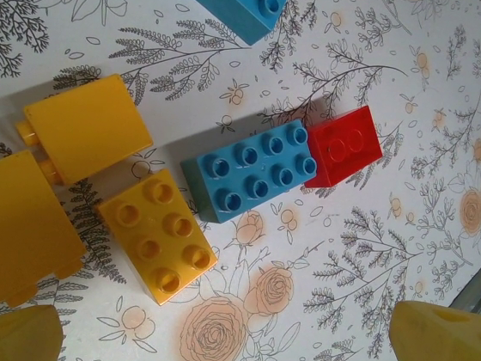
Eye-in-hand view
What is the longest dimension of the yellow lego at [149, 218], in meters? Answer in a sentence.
The real-world length of the yellow lego at [149, 218] comes to approximately 0.046 meters.
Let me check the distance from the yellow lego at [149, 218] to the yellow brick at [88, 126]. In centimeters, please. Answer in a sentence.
From the yellow lego at [149, 218] to the yellow brick at [88, 126] it is 4.2 centimeters.
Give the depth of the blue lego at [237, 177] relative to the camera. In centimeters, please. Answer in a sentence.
The range from the camera to the blue lego at [237, 177] is 15.4 centimeters.
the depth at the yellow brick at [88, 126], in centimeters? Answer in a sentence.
The distance from the camera to the yellow brick at [88, 126] is 12.6 centimeters.
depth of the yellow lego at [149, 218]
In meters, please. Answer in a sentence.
Seen from the camera, the yellow lego at [149, 218] lies at a depth of 0.133 meters.
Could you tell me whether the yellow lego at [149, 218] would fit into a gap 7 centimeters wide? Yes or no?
Yes
